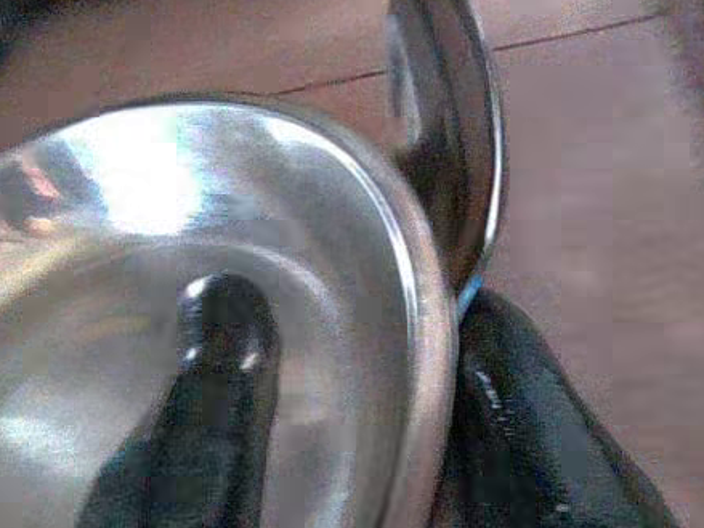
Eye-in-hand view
**Quick one: pixel x=93, y=85 nearer the lens than pixel x=265, y=331?**
No

**Tell me the distance from the camera to pixel x=111, y=495. Report lengths in cm. Answer in a sentence.**
Pixel x=111, y=495 sits 6.3 cm from the camera.

**How much distance lies between pixel x=565, y=82 and pixel x=611, y=185, point to point in cm? Answer in a sentence.**
The Euclidean distance from pixel x=565, y=82 to pixel x=611, y=185 measures 4.0 cm.

**I want to know how far pixel x=226, y=50 is from the camera. Report lengths in cm. Answer in a sentence.**
Pixel x=226, y=50 has a depth from the camera of 23.9 cm.

**Distance of pixel x=611, y=185 from the lens in cm? Answer in a sentence.**
From where the picture was taken, pixel x=611, y=185 is about 14.4 cm away.

**Is the camera more than 7.2 cm away from pixel x=565, y=82?**
Yes

